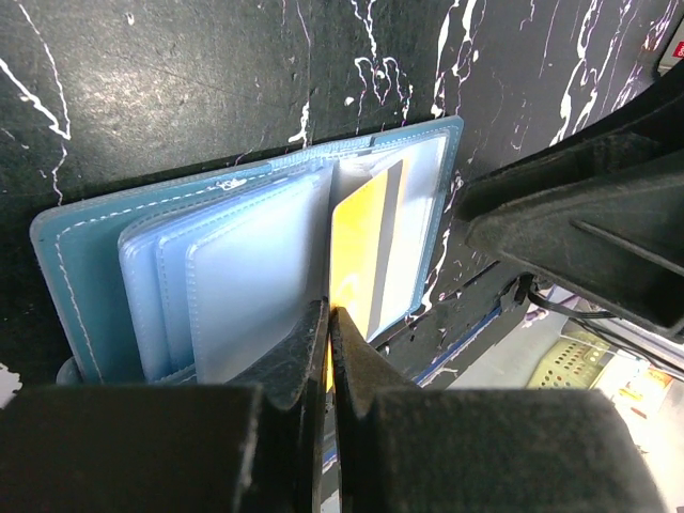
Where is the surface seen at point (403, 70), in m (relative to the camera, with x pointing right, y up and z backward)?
(0.024, 0.065, -0.143)

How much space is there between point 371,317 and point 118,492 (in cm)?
16.8

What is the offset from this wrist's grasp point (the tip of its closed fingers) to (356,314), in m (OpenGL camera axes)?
(0.011, -0.004, -0.027)

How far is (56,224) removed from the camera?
8.4 cm

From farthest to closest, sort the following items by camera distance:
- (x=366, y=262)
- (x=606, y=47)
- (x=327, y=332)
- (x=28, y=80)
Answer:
1. (x=606, y=47)
2. (x=366, y=262)
3. (x=327, y=332)
4. (x=28, y=80)

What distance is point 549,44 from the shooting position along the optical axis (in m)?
0.209

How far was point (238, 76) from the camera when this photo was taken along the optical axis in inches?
4.05

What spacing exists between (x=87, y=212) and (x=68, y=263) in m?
0.012

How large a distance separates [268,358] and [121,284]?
41 mm

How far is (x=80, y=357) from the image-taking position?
0.330 ft

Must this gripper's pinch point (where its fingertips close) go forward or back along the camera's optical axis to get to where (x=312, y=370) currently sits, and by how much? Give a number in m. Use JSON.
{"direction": "back", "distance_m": 0.062}

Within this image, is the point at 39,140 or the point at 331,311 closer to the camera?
the point at 39,140

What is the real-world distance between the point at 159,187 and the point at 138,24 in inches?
1.34

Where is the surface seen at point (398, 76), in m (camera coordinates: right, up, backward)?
(0.022, 0.063, -0.143)

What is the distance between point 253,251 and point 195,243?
2.0 centimetres

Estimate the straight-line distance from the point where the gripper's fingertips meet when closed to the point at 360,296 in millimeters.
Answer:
27

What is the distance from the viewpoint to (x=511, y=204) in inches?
5.75

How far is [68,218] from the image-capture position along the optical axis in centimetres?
8.6

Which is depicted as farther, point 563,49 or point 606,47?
point 606,47

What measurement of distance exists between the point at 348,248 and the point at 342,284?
0.015m

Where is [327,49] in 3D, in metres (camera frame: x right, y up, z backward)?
(-0.002, 0.059, -0.118)

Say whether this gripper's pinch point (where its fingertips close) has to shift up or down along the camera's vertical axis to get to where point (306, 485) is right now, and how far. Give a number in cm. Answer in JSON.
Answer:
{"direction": "down", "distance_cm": 1.7}

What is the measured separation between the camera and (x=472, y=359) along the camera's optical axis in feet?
1.268

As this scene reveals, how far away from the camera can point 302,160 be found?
0.418ft

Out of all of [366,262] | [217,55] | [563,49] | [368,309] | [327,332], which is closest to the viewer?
[217,55]

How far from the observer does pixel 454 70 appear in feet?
0.536

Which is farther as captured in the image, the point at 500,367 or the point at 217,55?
the point at 500,367
